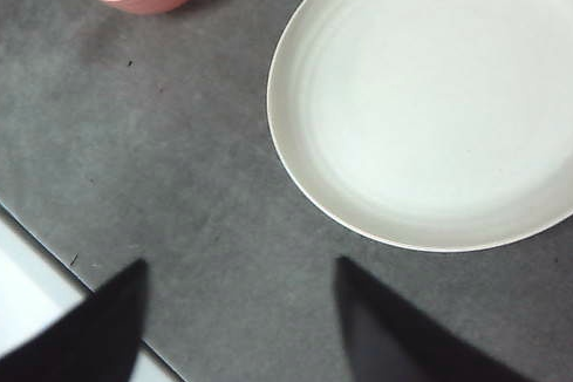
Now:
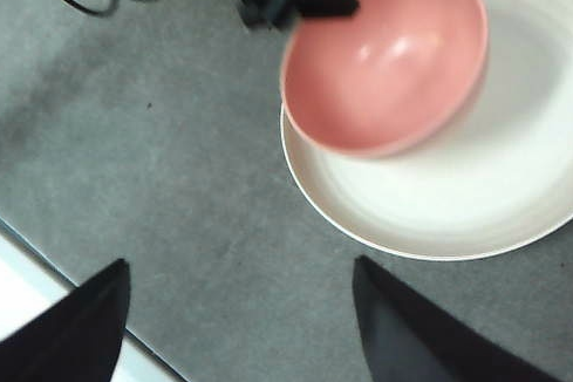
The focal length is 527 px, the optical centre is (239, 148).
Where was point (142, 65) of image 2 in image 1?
[124, 18]
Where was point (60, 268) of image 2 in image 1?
[33, 232]
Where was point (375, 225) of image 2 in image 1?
[361, 207]
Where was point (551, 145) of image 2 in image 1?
[555, 131]
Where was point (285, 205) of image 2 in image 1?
[268, 179]
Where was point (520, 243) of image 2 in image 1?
[514, 236]
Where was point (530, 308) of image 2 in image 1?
[517, 304]
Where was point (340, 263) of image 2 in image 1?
[322, 244]
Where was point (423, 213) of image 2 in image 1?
[413, 197]
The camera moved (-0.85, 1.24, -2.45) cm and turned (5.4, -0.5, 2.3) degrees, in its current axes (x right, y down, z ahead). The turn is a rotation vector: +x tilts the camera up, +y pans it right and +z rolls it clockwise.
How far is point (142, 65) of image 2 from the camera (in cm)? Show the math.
Same point in image 1: (124, 18)
Lens distortion: small
Corrected for the turn = (124, 18) rotated by (-5.4, 0.5, -2.3) degrees = (127, 74)
Parallax in x = 127 − 142 = -15 px
Pixels from centre = 127 − 239 = -112 px
Depth = (focal length × move right − pixels from centre × move ahead) ÷ parallax = (527 × (-0.85) − (-112) × (-2.45)) ÷ (-15) = (-447.95 − 274.4) ÷ (-15) = -722.35 ÷ (-15) = 48.2 cm
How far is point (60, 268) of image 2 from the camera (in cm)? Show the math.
Same point in image 1: (33, 232)
Lens distortion: small
Corrected for the turn = (33, 232) rotated by (-5.4, 0.5, -2.3) degrees = (39, 292)
Parallax in y = 292 − 268 = 24 px
Pixels from centre = 292 − 148 = 144 px
Depth = (focal length × move down − pixels from centre × move ahead) ÷ parallax = (527 × 1.24 − 144 × (-2.45)) ÷ 24 = (653.48 − (-352.8)) ÷ 24 = 1006.28 ÷ 24 = 41.9 cm
